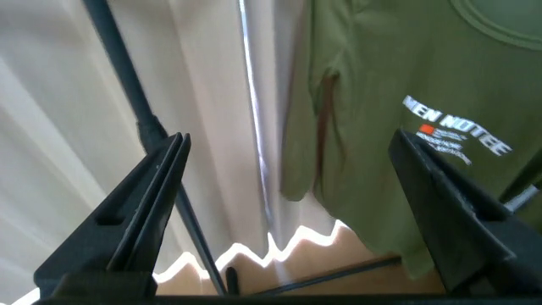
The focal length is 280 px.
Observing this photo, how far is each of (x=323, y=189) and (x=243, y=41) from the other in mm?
422

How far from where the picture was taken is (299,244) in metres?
1.079

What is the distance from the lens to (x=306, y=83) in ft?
1.569

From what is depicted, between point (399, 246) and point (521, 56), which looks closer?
point (521, 56)

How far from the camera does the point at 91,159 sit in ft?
1.940

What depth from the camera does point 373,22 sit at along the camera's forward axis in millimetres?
387

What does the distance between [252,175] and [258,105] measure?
0.229 meters

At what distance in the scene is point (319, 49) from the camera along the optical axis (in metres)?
0.460

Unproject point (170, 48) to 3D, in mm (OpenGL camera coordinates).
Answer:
(-181, 192, -515)

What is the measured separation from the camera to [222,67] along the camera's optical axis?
1.737 feet

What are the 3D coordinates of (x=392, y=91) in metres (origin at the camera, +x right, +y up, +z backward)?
(0.188, 0.090, -0.418)

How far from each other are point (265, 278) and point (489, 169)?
32.68 inches

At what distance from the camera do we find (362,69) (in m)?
0.435

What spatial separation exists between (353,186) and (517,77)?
349 mm

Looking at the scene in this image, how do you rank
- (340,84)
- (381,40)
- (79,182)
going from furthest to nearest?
(79,182) > (340,84) > (381,40)

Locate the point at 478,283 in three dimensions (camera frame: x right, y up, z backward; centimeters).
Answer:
(7.2, -4.5, -9.3)

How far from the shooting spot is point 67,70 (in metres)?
0.479

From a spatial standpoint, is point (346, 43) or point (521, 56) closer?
point (521, 56)

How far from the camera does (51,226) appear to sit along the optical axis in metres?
0.750

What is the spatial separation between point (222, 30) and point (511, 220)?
1.559 feet

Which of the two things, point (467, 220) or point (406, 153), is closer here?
point (467, 220)

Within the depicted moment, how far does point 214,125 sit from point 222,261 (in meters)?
0.623

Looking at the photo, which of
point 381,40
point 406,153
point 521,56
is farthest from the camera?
point 381,40
